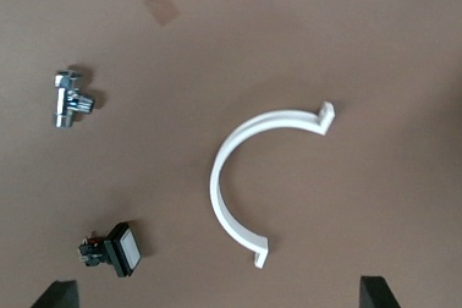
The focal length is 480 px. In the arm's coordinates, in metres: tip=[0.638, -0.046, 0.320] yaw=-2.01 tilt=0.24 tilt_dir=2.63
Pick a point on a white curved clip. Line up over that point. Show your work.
White curved clip: pixel (276, 120)
Spot straight below the gripper: (246, 64)
Error right in the picture ≈ 0.030 m
Error up in the picture ≈ -0.055 m
Picture right, in the arm's axes = (cos(yaw), sin(yaw)) = (cos(-2.01), sin(-2.01)) = (-0.425, -0.905)
Picture up, in the arm's axes = (-sin(yaw), cos(yaw)) = (0.905, -0.425)
Move = error right * picture right + error up * picture up = 0.030 * (-0.425, -0.905) + (-0.055) * (0.905, -0.425) = (-0.063, -0.004) m
New position = tip + move = (0.638, -0.046) + (-0.063, -0.004) = (0.575, -0.050) m
Distance to move = sqrt((-0.063)^2 + (-0.004)^2) = 0.063 m
Lined up to begin with (within 0.02 m)? 0.063 >= 0.02, so no
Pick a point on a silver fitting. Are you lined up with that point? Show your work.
Silver fitting: pixel (72, 102)
Spot straight below the gripper: (246, 64)
Error right in the picture ≈ -0.173 m
Error up in the picture ≈ -0.032 m
Picture right, in the arm's axes = (cos(yaw), sin(yaw)) = (cos(-2.01), sin(-2.01)) = (-0.425, -0.905)
Picture up, in the arm's axes = (-sin(yaw), cos(yaw)) = (0.905, -0.425)
Move = error right * picture right + error up * picture up = -0.173 * (-0.425, -0.905) + (-0.032) * (0.905, -0.425) = (0.045, 0.170) m
New position = tip + move = (0.638, -0.046) + (0.045, 0.170) = (0.683, 0.124) m
Distance to move = sqrt(0.045^2 + 0.170^2) = 0.176 m
Lined up (within 0.02 m)? 0.176 >= 0.02, so no
